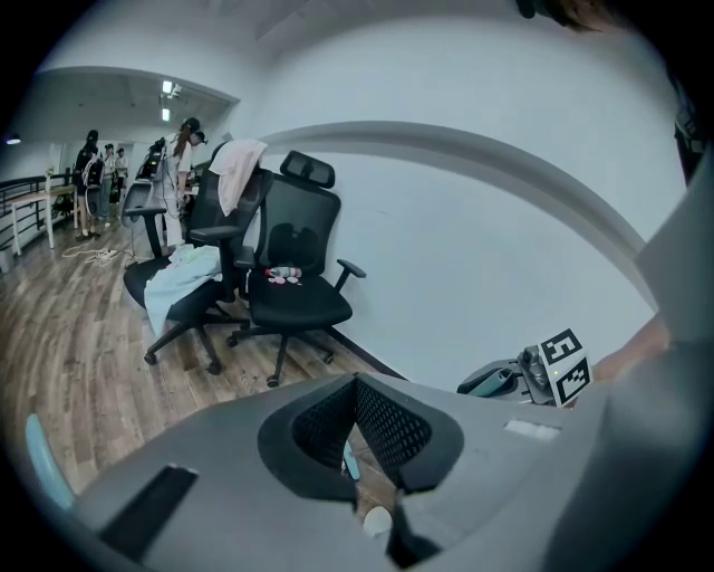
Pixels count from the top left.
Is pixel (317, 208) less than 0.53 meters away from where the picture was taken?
nope
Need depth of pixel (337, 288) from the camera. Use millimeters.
It's roughly 1079 millimeters from the lens.
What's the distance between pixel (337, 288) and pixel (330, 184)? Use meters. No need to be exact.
I get 0.69 meters.
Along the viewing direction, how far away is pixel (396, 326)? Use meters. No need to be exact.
Maybe 1.04 meters.
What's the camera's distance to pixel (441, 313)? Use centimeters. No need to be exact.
It's roughly 88 centimeters from the lens.
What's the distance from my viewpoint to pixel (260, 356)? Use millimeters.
The camera is 913 millimeters from pixel (260, 356).
